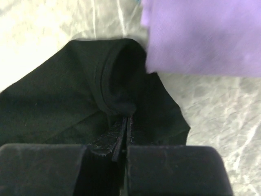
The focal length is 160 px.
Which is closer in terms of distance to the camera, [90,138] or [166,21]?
[166,21]

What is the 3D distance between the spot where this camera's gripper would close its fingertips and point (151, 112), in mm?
23

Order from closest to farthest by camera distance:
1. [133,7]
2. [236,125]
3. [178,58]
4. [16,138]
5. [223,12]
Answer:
[223,12]
[178,58]
[133,7]
[16,138]
[236,125]

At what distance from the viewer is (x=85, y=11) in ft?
0.390

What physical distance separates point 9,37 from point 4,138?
87mm

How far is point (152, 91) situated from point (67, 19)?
9.1cm

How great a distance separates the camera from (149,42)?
0.319 feet

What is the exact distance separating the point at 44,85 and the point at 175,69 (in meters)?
0.106

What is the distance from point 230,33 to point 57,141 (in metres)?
0.161

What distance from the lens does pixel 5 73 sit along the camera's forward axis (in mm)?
125

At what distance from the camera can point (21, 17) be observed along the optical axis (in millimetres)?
114

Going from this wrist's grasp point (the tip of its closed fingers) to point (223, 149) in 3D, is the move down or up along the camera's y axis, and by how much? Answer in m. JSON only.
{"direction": "down", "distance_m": 0.044}

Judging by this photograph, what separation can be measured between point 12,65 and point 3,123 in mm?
52

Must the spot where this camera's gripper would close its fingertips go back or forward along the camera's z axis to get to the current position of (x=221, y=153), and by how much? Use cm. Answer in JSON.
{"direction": "forward", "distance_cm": 4.0}

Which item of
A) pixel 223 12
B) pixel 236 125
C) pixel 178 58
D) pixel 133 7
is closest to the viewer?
pixel 223 12

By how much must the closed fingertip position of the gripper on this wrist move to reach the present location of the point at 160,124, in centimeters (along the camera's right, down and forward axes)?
(3.2, 0.8, 1.2)

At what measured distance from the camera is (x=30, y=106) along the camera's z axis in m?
0.137

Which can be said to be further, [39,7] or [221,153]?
[221,153]

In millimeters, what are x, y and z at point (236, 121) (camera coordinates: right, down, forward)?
(113, 27, 176)

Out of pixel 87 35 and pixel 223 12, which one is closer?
pixel 223 12

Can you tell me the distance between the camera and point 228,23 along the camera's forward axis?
8.2 centimetres

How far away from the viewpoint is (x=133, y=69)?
0.458ft

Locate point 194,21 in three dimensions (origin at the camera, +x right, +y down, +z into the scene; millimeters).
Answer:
(32, -40, 84)

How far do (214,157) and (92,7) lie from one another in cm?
12.6

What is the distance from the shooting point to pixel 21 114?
0.137m

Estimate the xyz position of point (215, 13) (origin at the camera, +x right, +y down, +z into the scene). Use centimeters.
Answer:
(4.1, -4.3, 8.0)

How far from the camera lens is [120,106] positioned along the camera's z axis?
142 mm
